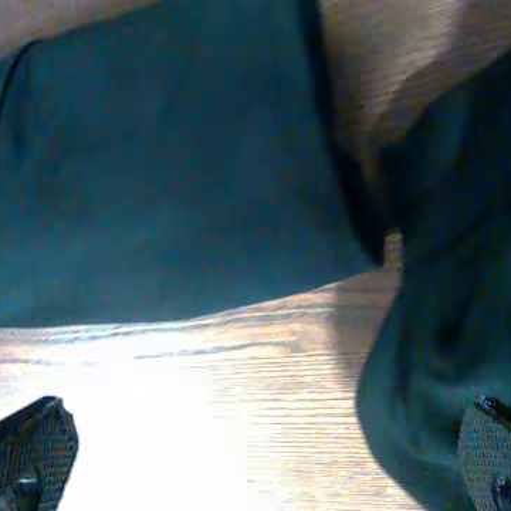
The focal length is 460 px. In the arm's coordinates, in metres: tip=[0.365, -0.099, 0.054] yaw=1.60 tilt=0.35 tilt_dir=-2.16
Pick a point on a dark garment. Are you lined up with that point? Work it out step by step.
Dark garment: at (104, 183)
Going straight down, the gripper lands at: (321, 317)
Gap right in the picture ~ -0.072 m
Gap up in the picture ~ 0.043 m
Picture right, in the arm's axes = (cos(yaw), sin(yaw)) = (cos(1.60), sin(1.60)) = (-0.029, 1.000)
Picture up, in the arm's axes = (-sin(yaw), cos(yaw)) = (-1.000, -0.029)
Move = gap right * picture right + gap up * picture up = -0.072 * (-0.029, 1.000) + 0.043 * (-1.000, -0.029) = (-0.041, -0.073) m
New position = tip + move = (0.365, -0.099) + (-0.041, -0.073) = (0.324, -0.172) m
Length of the move = sqrt((-0.041)**2 + (-0.073)**2) = 0.084 m
Lined up (within 0.02 m)? 0.084 >= 0.02, so no
